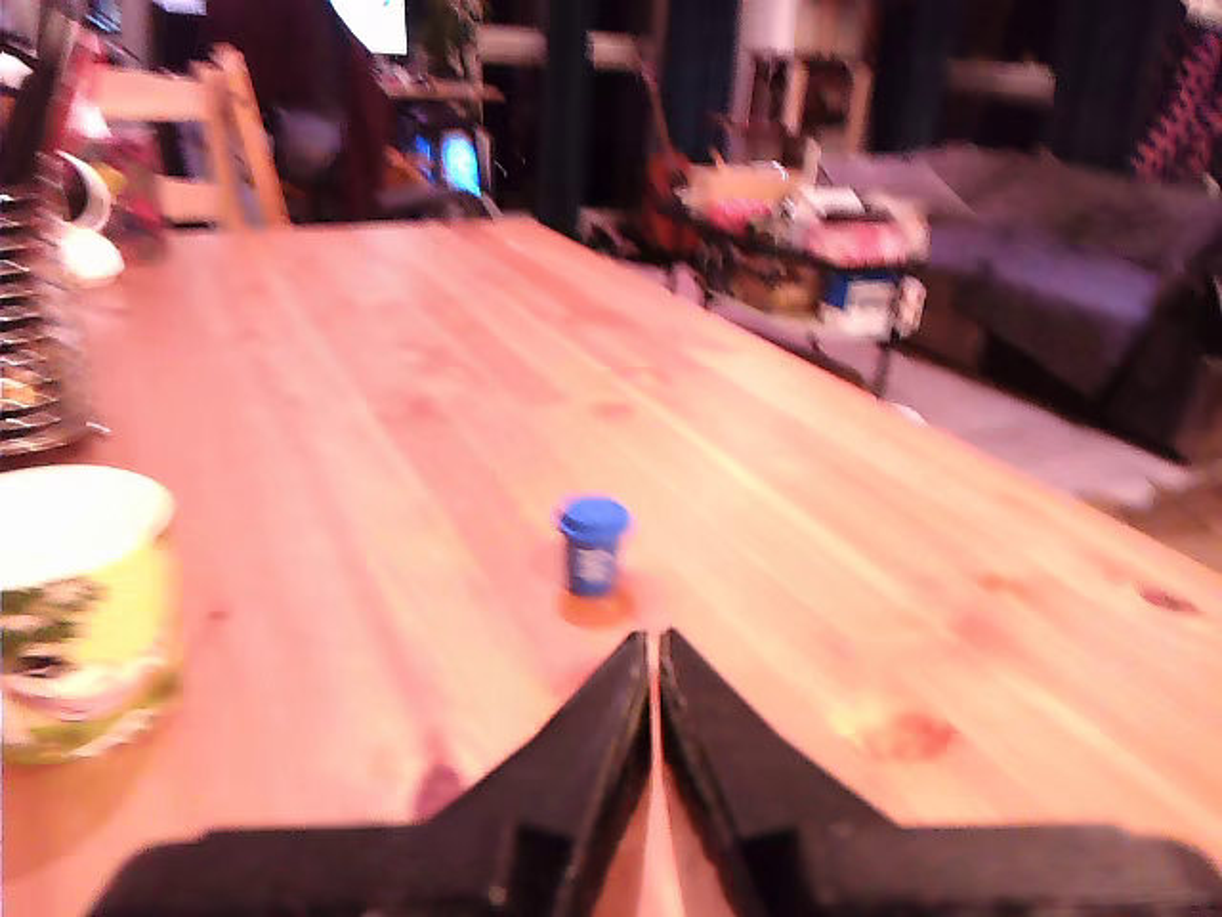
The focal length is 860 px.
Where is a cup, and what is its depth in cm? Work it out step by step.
Pixel: (592, 520)
Edge pixels: (594, 497), (594, 597)
Span in the image = 597 - 497 = 100 px
Real span ≈ 4.8 cm
Depth = focal length * real span / span in the image = 860 * 4.8 / 100 = 41.3 cm
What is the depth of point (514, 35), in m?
3.507
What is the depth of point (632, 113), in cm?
371.9
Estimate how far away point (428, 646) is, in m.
0.372
